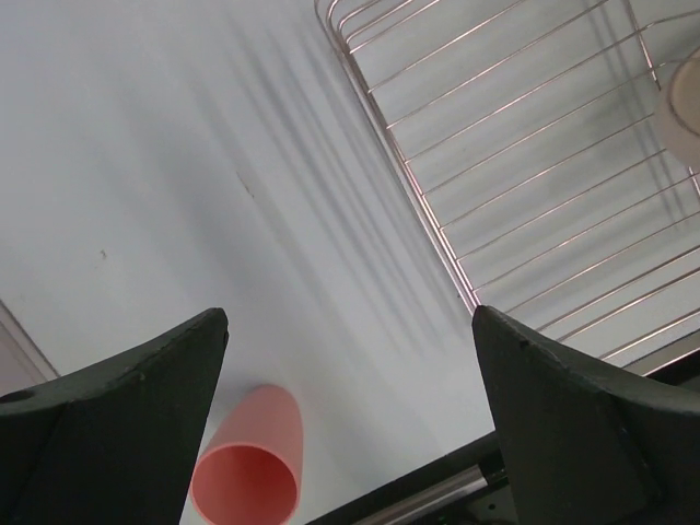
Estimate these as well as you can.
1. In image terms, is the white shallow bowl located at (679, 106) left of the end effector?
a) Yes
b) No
b
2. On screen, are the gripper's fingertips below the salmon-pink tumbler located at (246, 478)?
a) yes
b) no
b
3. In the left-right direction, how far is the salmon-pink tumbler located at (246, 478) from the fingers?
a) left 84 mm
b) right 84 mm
a
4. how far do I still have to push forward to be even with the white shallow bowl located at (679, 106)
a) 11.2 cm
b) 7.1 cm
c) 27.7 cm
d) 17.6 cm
d
